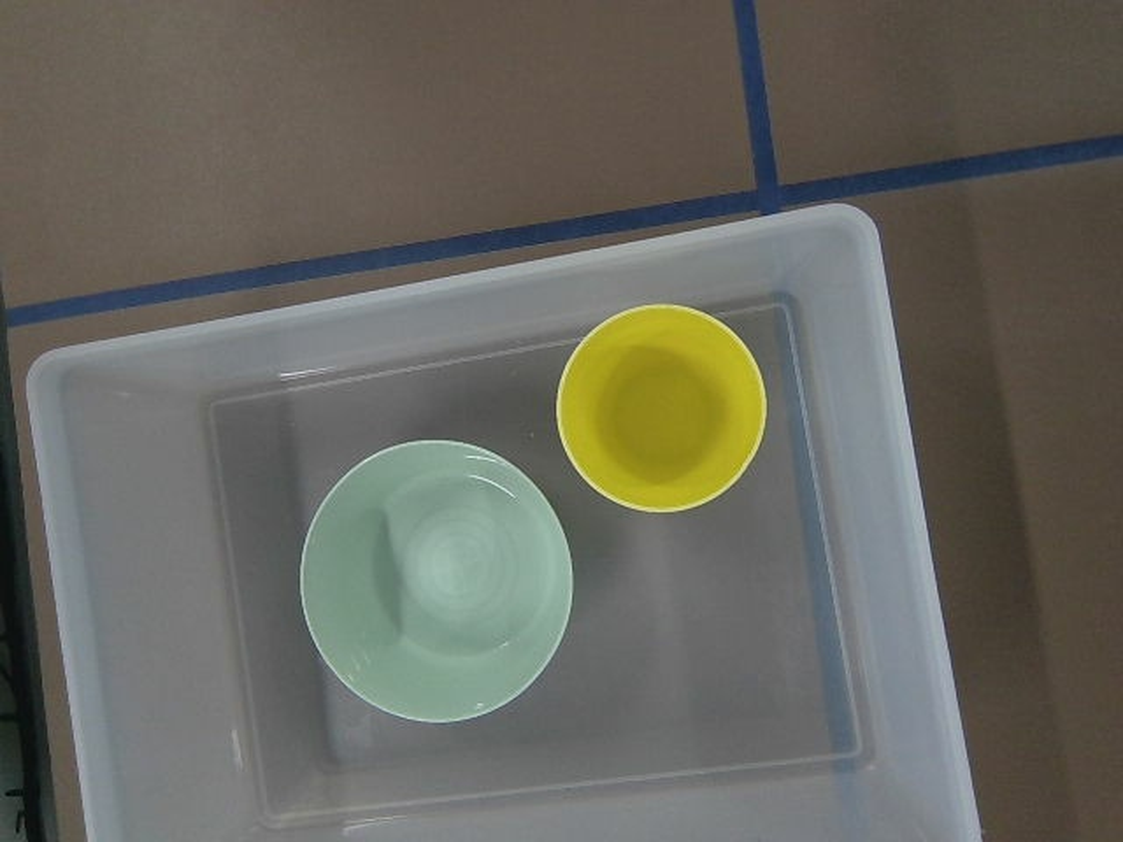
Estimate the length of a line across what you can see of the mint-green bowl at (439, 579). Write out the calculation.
True span ≈ 12.3 cm
Edge pixels: (436, 441), (436, 721)
Span in the image = 721 - 441 = 280 px
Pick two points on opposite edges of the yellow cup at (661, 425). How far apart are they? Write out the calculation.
True span ≈ 8.0 cm
Edge pixels: (661, 306), (661, 511)
Span in the image = 511 - 306 = 205 px
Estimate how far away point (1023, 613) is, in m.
0.370
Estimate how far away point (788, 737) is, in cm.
38.1
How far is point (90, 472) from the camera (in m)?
0.345
